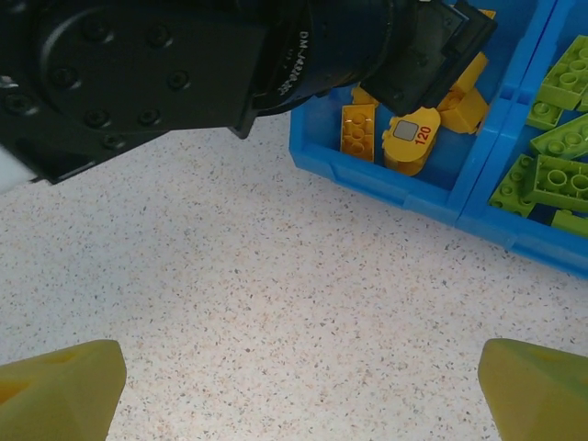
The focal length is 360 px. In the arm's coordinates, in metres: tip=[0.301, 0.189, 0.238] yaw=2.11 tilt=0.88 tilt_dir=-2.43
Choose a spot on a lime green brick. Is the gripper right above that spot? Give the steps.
Lime green brick: pixel (566, 141)
Spot straight below the gripper: (354, 370)
Error right in the picture ≈ 0.196 m
Error up in the picture ≈ 0.181 m
Picture right, in the arm's axes = (cos(yaw), sin(yaw)) = (cos(2.11), sin(2.11)) = (-0.513, 0.858)
Picture up, in the arm's axes = (-sin(yaw), cos(yaw)) = (-0.858, -0.513)
Move = error right · picture right + error up · picture up = 0.196 · (-0.513, 0.858) + 0.181 · (-0.858, -0.513) = (-0.256, 0.075) m
Goal = tip + move = (0.301, 0.189) + (-0.256, 0.075) = (0.045, 0.264) m
Distance to move = √((-0.256)² + 0.075²) = 0.267 m
Lined up (within 0.02 m)? 0.267 ≥ 0.02, so no
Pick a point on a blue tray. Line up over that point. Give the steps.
Blue tray: pixel (437, 193)
Spot straight below the gripper: (354, 370)
Error right in the picture ≈ 0.075 m
Error up in the picture ≈ 0.126 m
Picture right, in the arm's axes = (cos(yaw), sin(yaw)) = (cos(2.11), sin(2.11)) = (-0.513, 0.858)
Picture up, in the arm's axes = (-sin(yaw), cos(yaw)) = (-0.858, -0.513)
Move = error right · picture right + error up · picture up = 0.075 · (-0.513, 0.858) + 0.126 · (-0.858, -0.513) = (-0.147, 0.000) m
Goal = tip + move = (0.301, 0.189) + (-0.147, 0.000) = (0.154, 0.189) m
Distance to move = √((-0.147)² + 0.000²) = 0.147 m
Lined up already (within 0.02 m)? 0.147 ≥ 0.02, so no
